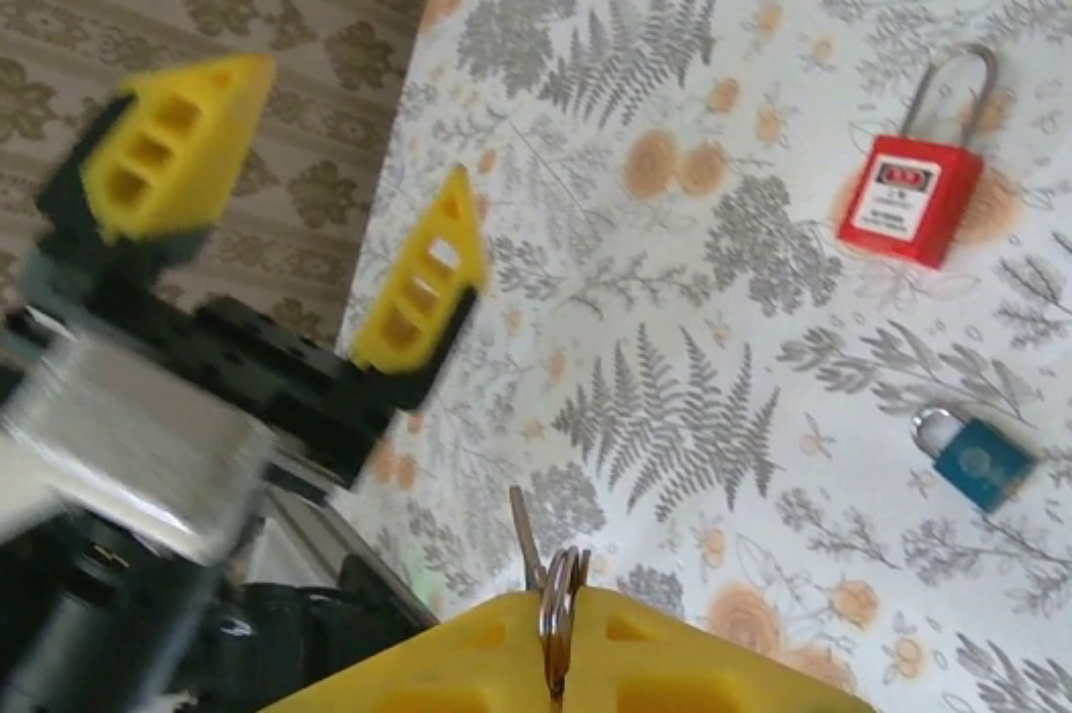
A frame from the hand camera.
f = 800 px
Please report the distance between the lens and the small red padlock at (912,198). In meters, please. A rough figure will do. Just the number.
0.30

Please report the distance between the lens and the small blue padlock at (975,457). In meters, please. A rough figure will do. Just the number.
0.28

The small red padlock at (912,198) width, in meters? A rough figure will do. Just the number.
0.03

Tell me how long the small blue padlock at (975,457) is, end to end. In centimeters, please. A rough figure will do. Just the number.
5

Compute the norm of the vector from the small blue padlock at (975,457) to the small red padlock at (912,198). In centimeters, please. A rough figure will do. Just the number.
10

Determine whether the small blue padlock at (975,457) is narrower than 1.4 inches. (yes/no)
Yes.

